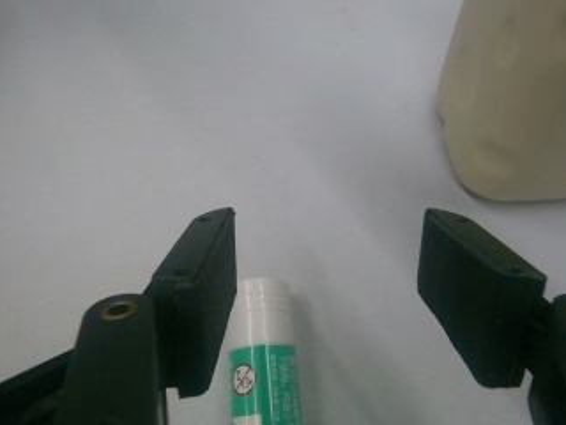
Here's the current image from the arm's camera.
pixel (x=62, y=190) distance from pixel (x=450, y=289) (millimeters):
200
measured distance pixel (x=395, y=183) to pixel (x=395, y=296) (millimeters):
59
pixel (x=62, y=190) vs pixel (x=395, y=296) nearer:
pixel (x=395, y=296)
how much farther pixel (x=395, y=183) is than pixel (x=450, y=289) (millimeters):
110
depth to pixel (x=190, y=110) (millimeters):
230
